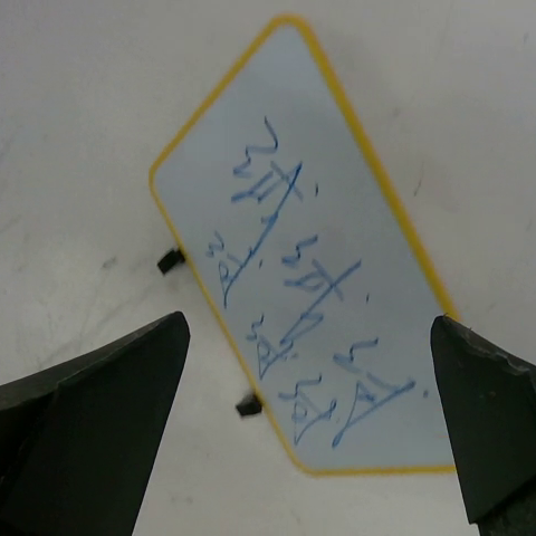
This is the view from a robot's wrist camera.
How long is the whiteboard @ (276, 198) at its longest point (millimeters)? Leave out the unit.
292
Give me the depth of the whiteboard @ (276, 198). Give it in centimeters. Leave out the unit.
29.3
